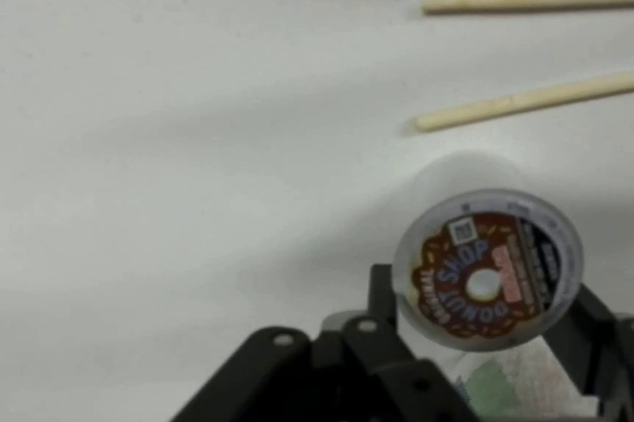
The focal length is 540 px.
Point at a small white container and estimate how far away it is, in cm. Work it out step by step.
Position in the image: (457, 322)
Edge pixels: (404, 234), (581, 278)
Size in the image = sqrt((581 - 404)^2 + (278 - 234)^2) = 182 px
Physical size ≈ 4.6 cm
Depth = focal length * physical size / size in the image = 540 * 4.6 / 182 = 13.6 cm
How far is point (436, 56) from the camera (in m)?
0.156
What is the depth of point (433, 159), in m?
0.173
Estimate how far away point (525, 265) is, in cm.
13.6
